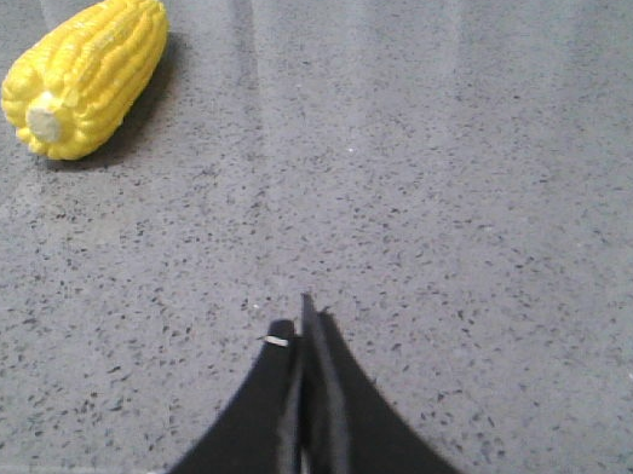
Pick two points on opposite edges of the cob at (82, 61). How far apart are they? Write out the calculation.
Real size ≈ 5.2 cm
Edge pixels: (55, 28), (126, 115)
Apparent size = √((126 - 55)² + (115 - 28)²) = 112 px
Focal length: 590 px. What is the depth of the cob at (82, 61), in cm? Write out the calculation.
Distance = focal length · real size / apparent size = 590 · 5.2 / 112 = 27.4 cm
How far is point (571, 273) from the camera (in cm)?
20.2
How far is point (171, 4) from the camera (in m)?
0.492
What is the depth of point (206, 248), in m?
0.223
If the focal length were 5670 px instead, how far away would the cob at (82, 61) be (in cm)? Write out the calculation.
Distance = focal length · real size / apparent size = 5670 · 5.2 / 112 = 263.2 cm
